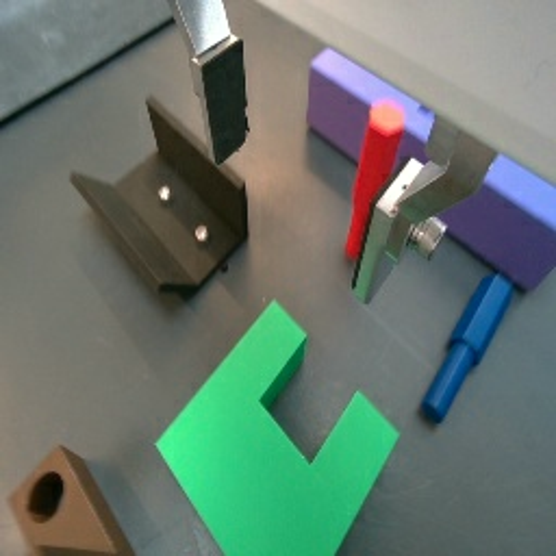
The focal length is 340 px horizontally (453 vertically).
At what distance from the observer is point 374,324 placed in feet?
0.845

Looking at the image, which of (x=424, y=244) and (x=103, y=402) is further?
(x=103, y=402)

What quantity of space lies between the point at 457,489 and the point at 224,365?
0.512 ft

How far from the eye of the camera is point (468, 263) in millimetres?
282

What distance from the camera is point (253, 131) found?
352 mm

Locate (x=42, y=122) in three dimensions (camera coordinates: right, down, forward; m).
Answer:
(-0.245, -0.124, 0.358)

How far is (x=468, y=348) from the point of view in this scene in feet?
0.758

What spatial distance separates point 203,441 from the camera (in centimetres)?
19.3

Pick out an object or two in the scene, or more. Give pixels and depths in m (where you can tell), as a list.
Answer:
- red peg (374, 187)
- fixture (166, 207): 0.298 m

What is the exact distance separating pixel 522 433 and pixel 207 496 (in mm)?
206

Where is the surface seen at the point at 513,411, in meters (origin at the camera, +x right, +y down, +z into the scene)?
(0.166, 0.069, 0.230)

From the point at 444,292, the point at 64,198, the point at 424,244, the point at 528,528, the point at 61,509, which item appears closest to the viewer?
the point at 424,244

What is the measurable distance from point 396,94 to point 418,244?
211mm

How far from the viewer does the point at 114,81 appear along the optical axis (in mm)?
389

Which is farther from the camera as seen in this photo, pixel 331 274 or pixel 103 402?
pixel 331 274

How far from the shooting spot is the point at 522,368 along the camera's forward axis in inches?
9.56

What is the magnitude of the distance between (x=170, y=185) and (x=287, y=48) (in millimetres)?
217

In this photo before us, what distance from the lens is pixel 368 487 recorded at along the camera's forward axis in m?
0.183
